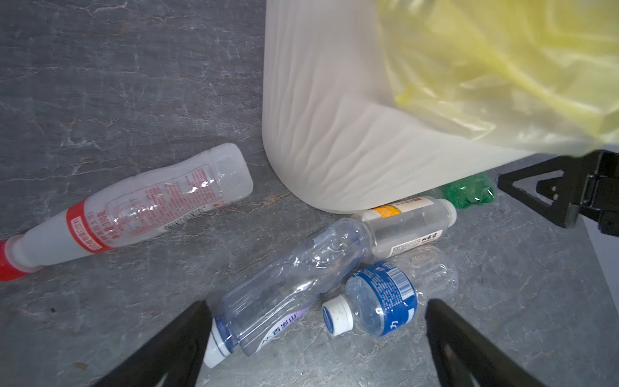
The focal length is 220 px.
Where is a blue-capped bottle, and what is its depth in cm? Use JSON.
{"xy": [390, 291], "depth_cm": 22.1}
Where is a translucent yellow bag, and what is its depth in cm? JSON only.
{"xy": [504, 70], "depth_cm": 6.1}
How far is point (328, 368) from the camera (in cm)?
23.9
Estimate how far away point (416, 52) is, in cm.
7.0
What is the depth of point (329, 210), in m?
0.28
